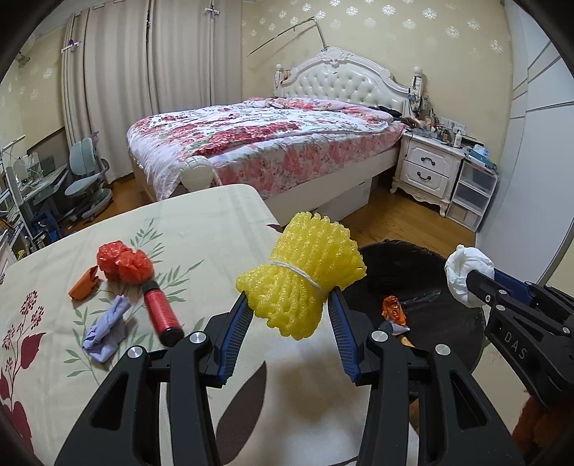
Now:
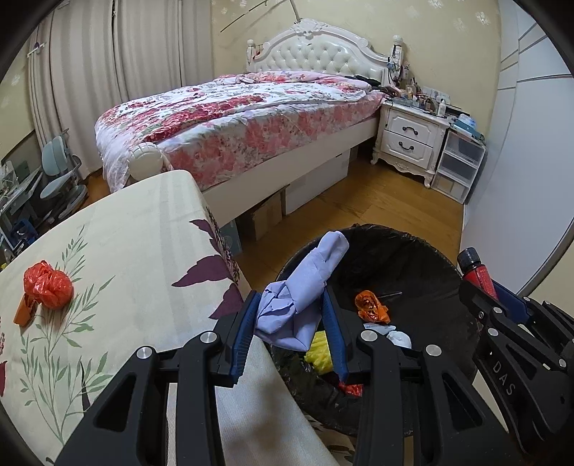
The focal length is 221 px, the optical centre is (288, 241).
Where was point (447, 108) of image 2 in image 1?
[463, 139]
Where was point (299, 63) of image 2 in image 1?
[325, 91]
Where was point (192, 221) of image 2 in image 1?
[269, 225]
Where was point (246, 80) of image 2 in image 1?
[276, 104]
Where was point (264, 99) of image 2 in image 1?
[299, 127]
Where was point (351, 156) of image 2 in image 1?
[372, 184]
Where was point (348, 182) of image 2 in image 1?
[369, 209]
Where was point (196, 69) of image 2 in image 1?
[225, 89]
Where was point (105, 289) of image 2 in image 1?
[195, 269]
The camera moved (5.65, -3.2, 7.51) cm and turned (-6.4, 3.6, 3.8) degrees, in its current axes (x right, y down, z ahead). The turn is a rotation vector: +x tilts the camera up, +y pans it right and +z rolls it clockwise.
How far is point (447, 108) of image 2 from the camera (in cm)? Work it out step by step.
In image 1: (463, 139)
Lens distortion: too large to triangulate
Depth ~ 119.9 cm
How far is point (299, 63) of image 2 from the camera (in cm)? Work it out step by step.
In image 1: (325, 91)
Lens distortion: too large to triangulate
Depth ~ 181.4 cm
